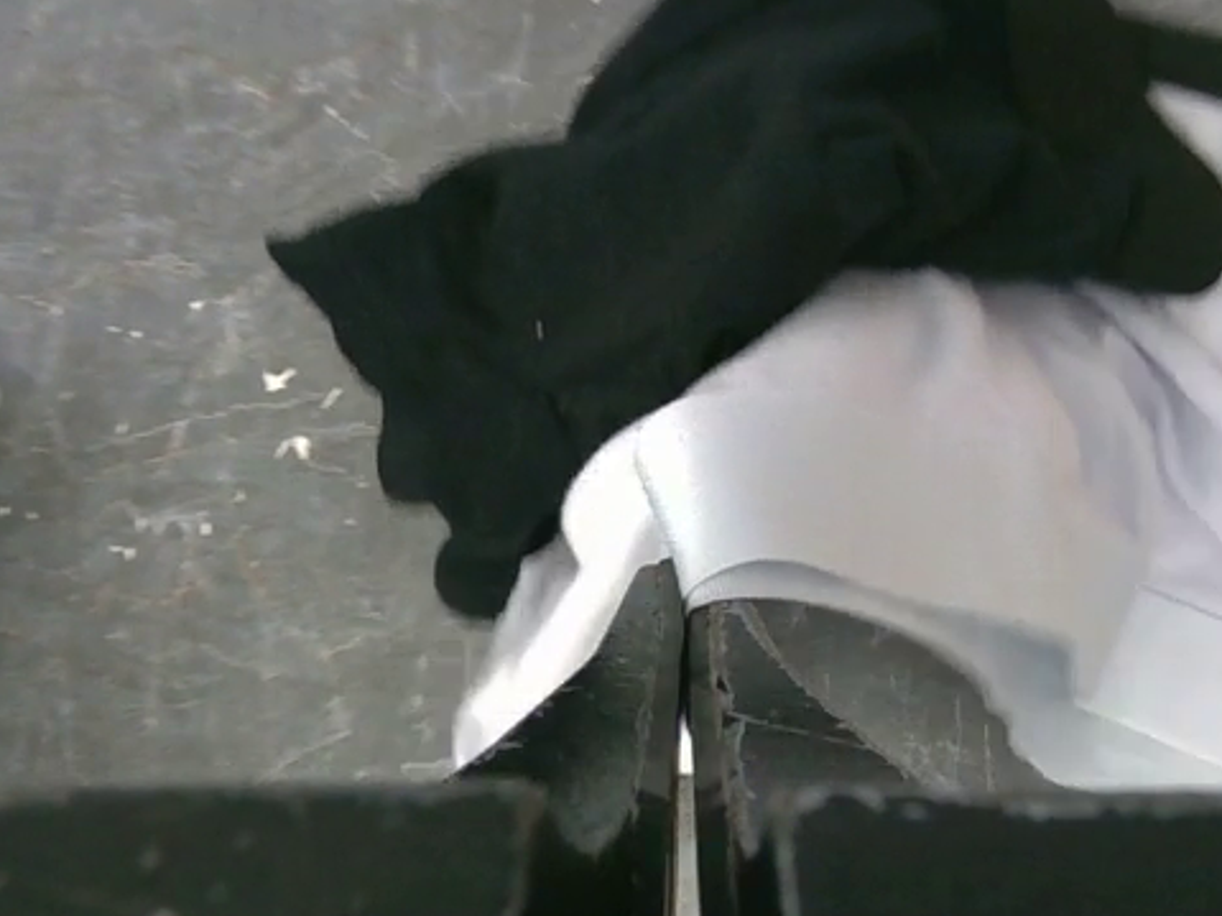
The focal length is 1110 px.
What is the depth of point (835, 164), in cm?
21.7
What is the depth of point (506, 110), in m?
0.34
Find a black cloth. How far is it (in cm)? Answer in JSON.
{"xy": [868, 103], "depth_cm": 22.7}
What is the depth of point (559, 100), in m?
0.33
